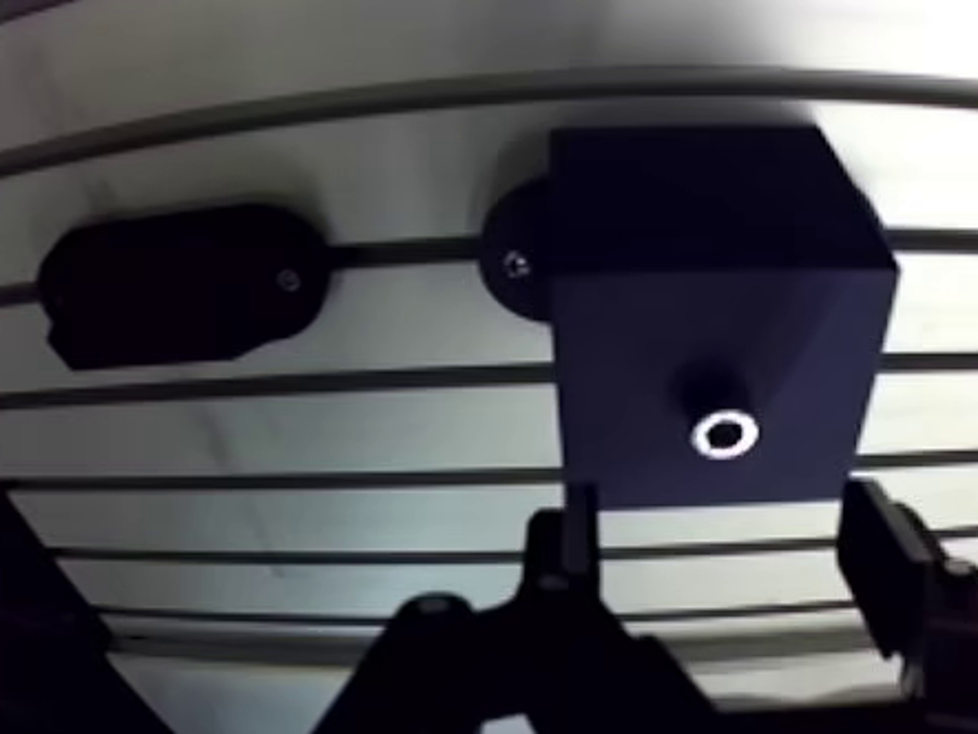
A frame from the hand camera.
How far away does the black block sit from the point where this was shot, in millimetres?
About 172 mm.
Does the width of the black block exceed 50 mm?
Yep.
